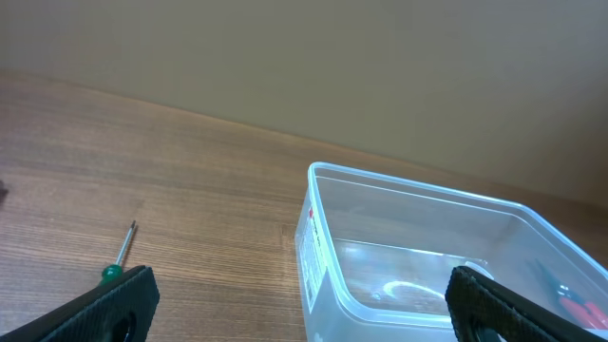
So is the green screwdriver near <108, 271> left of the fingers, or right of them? left
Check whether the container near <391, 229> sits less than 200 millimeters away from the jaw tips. nope
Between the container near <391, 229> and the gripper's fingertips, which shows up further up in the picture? the container near <391, 229>
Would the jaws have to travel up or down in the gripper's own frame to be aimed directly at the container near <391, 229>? down
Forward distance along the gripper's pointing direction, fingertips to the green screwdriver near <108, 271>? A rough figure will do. 12 centimeters
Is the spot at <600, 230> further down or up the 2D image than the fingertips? up
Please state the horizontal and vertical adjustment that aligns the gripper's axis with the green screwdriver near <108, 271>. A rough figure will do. left by 16 centimeters and down by 12 centimeters
